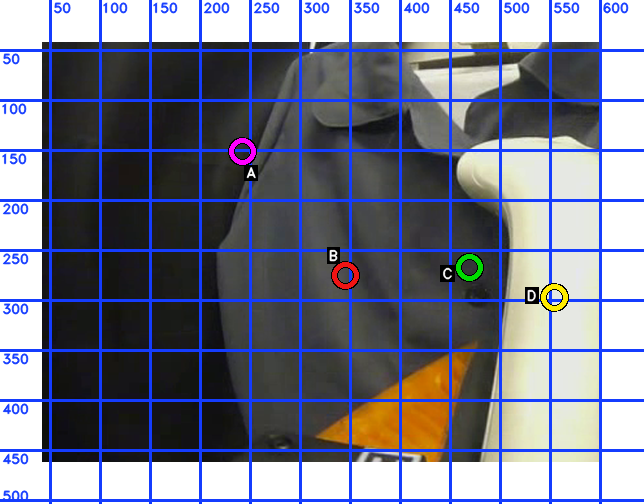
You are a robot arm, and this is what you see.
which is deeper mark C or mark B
Mark B

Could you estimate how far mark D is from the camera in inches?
4.0 in

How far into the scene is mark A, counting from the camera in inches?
44.2 in

